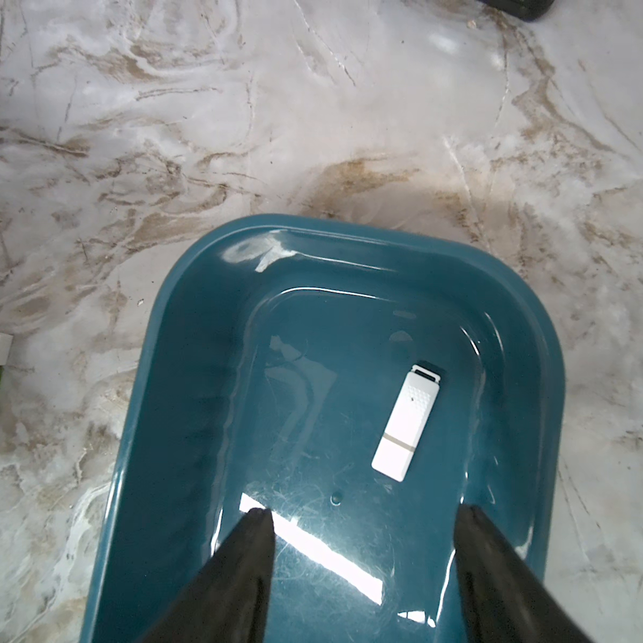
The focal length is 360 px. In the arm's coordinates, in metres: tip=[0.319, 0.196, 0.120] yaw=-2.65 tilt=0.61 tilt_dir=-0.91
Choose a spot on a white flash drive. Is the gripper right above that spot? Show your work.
White flash drive: pixel (418, 394)
Where the gripper would land: (389, 450)
Gap right in the image: about 0.016 m
Gap up in the image: about 0.027 m
Image right, in the arm's axes = (cos(yaw), sin(yaw)) = (cos(-2.65), sin(-2.65)) = (-0.882, -0.472)
Image up, in the arm's axes = (-sin(yaw), cos(yaw)) = (0.472, -0.882)
Move = gap right * image right + gap up * image up = 0.016 * (-0.882, -0.472) + 0.027 * (0.472, -0.882) = (-0.001, -0.031) m
Target = tip + move = (0.319, 0.196) + (-0.001, -0.031) = (0.318, 0.165) m
Length of the move = sqrt((-0.001)^2 + (-0.031)^2) = 0.031 m
Lined up (within 0.02 m)? 0.031 >= 0.02, so no
